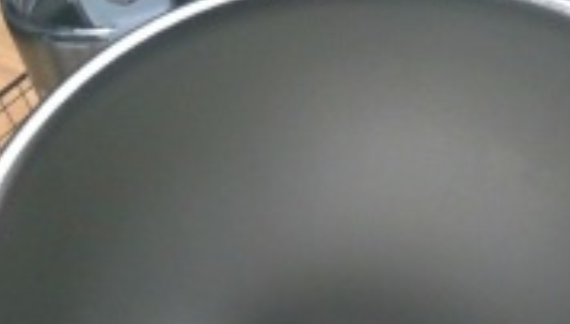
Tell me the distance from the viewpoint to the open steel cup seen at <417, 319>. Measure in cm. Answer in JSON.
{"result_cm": 10.7}
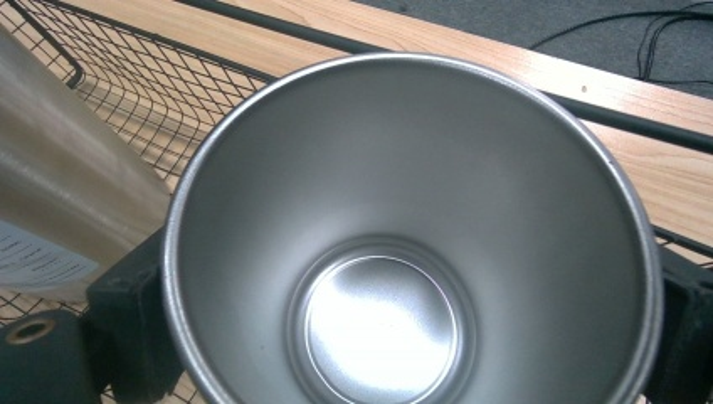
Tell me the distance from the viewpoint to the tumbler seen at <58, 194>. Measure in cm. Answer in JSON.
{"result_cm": 13.9}
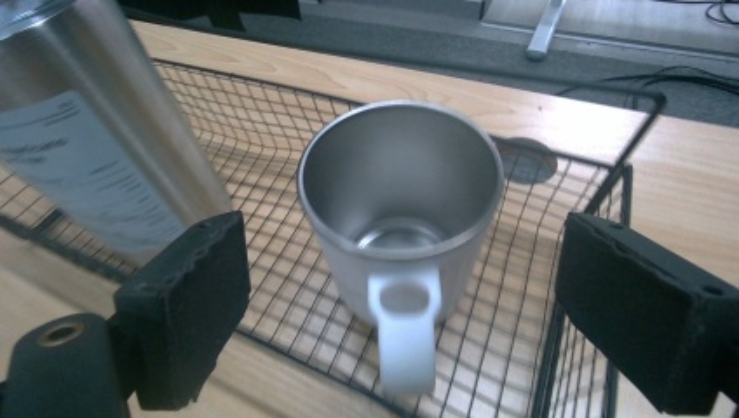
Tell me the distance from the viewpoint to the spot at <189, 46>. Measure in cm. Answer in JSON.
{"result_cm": 44.2}
